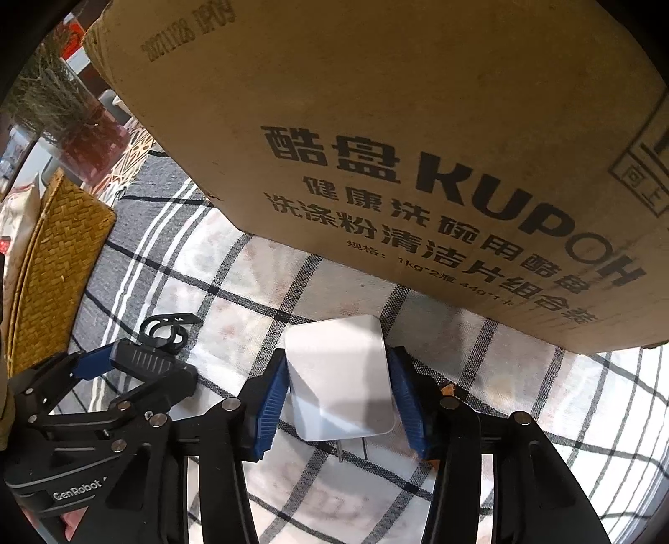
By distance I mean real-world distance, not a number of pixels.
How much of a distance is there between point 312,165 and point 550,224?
0.059 meters

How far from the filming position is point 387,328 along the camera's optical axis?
5.10 inches

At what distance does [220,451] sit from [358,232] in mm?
83

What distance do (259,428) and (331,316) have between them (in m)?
0.076

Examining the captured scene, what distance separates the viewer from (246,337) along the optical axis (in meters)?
0.140

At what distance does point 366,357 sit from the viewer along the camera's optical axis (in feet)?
0.344

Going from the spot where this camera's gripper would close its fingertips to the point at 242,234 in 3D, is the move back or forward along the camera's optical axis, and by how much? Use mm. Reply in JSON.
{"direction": "forward", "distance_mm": 32}

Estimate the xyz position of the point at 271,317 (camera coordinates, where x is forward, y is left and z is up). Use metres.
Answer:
(0.141, 0.038, -0.017)

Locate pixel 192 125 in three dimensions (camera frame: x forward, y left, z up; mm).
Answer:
(58, 45, 50)

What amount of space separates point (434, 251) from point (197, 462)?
0.181 m

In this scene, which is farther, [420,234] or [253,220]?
[253,220]

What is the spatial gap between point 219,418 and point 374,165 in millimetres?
84

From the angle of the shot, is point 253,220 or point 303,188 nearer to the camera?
point 303,188

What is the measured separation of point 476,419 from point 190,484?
18.2 cm

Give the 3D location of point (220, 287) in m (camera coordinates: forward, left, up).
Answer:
(0.152, 0.075, 0.001)

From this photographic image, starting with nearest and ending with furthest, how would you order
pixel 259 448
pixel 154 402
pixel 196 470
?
pixel 259 448, pixel 154 402, pixel 196 470

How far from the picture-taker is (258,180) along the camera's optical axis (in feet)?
0.263

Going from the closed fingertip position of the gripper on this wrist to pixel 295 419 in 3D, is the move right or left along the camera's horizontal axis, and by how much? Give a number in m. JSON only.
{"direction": "left", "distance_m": 0.020}

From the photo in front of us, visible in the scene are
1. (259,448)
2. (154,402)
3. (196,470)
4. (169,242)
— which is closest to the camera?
(259,448)

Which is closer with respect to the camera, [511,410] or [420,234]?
[420,234]

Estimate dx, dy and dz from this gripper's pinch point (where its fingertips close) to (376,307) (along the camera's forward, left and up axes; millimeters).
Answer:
(4, -19, 26)

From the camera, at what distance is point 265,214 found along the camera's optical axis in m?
0.109

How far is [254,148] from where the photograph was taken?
62 mm

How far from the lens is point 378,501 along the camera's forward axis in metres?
0.102

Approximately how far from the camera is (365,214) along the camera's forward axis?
0.075 metres

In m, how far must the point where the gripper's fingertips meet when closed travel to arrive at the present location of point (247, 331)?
0.056

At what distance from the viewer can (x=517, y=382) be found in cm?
10.8
